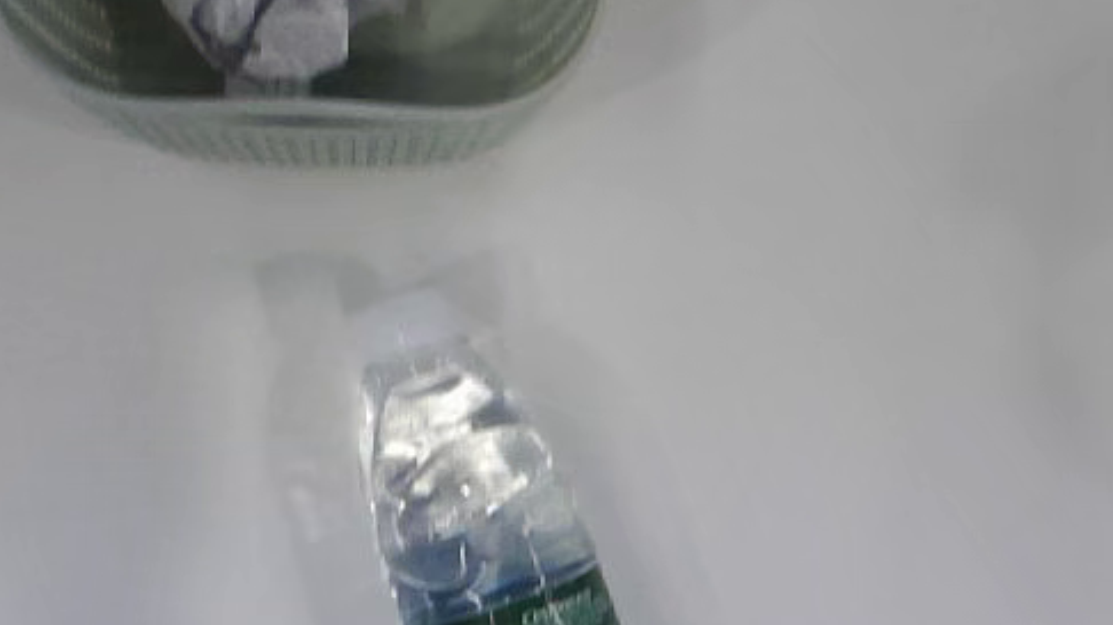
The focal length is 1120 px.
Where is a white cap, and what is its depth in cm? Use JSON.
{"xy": [415, 321], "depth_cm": 32.8}
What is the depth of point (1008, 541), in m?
0.384
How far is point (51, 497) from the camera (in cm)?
35.0
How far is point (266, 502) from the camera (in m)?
0.357
